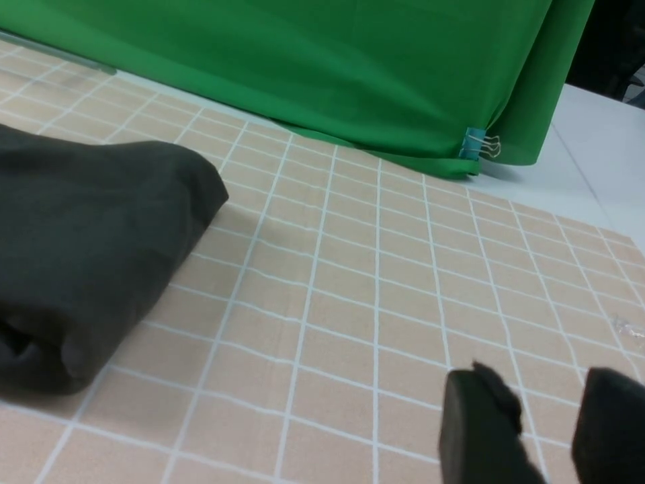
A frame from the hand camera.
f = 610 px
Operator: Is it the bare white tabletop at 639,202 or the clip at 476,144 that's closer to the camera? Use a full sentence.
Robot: Of the bare white tabletop at 639,202 and the clip at 476,144, the camera is closer to the clip.
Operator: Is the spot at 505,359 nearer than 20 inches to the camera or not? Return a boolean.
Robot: true
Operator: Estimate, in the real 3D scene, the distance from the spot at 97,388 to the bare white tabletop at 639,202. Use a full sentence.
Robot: The distance of the spot at 97,388 from the bare white tabletop at 639,202 is about 69.2 centimeters.
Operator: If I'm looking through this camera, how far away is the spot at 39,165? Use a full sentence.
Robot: The distance between the lens and the spot at 39,165 is 37.6 centimeters.
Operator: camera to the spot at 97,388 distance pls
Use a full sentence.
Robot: Seen from the camera, the spot at 97,388 lies at a depth of 29.3 centimeters.
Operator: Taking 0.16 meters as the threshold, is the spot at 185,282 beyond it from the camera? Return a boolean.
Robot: true
